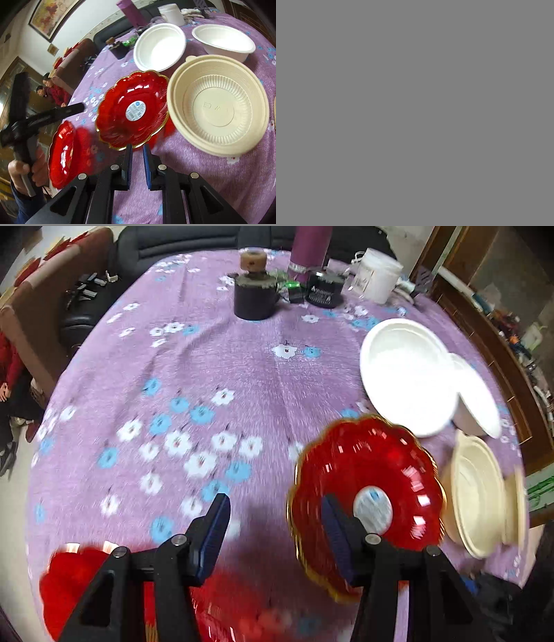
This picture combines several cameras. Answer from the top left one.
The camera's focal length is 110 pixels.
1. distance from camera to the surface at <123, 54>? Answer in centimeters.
34.3 cm
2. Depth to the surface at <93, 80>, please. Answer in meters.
0.377 m
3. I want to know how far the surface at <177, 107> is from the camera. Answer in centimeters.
12.3 cm
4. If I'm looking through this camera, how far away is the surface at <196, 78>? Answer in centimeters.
13.8 cm
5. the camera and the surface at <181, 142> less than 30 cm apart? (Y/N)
Y
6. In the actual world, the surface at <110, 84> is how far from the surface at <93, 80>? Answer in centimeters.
13.0 cm
